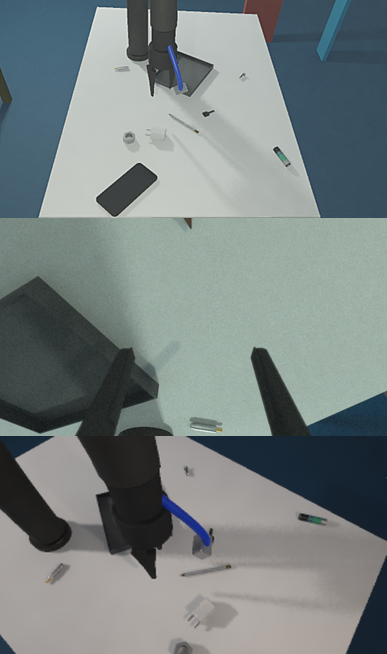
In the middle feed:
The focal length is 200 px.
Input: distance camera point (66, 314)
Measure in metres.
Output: 0.147
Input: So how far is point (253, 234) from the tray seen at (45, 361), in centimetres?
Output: 21.1
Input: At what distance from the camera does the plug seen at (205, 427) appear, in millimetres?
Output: 292
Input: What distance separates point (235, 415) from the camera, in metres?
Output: 0.285
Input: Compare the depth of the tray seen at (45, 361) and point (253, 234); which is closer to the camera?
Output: point (253, 234)
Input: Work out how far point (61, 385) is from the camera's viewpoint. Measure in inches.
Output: 8.6
